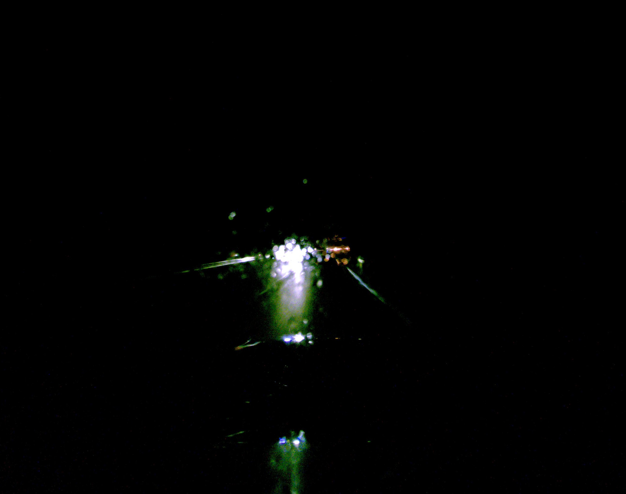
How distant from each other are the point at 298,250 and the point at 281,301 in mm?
19648

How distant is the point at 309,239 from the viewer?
234ft

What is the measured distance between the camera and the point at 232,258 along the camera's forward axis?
17005mm

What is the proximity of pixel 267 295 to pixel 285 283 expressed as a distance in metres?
2.41

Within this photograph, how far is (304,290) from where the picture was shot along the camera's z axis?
8.51m

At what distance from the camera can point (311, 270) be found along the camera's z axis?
16022mm

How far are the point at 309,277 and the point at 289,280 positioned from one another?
1.51 metres

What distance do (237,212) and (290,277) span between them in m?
7.72

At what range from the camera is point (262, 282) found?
407 inches

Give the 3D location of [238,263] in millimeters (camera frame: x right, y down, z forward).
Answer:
(-5761, 1292, 17030)

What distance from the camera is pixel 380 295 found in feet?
23.9

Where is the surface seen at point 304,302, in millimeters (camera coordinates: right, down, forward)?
(-357, 1614, 6688)

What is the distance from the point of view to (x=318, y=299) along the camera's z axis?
275 inches

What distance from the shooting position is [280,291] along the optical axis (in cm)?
830

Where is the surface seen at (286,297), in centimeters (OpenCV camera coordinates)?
(-94, 159, 721)

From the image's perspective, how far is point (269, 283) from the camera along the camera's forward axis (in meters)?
9.97
